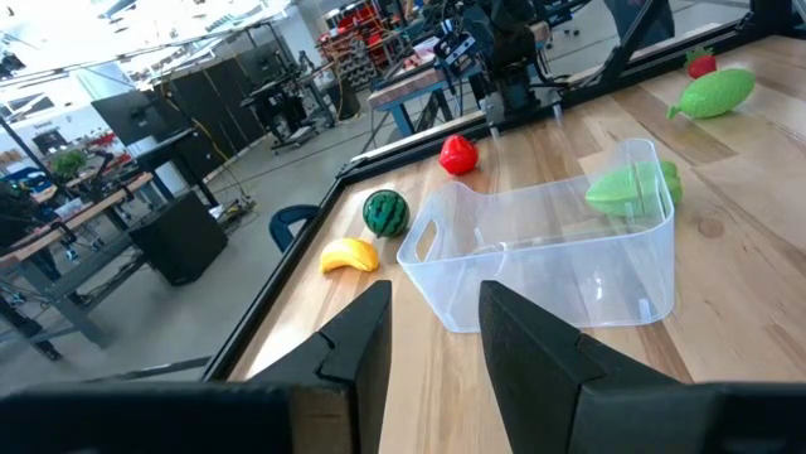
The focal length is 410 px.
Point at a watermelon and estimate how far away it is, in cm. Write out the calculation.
Location: (384, 206)
Edges: (385, 189), (385, 236)
Apparent size = 236 − 189 = 47 px
Physical size ≈ 6.1 cm
Distance from the camera = focal length × physical size ÷ apparent size = 410 × 6.1 ÷ 47 = 53.2 cm
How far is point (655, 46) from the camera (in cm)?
68.8
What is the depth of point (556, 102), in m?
0.675
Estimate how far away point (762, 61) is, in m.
0.533
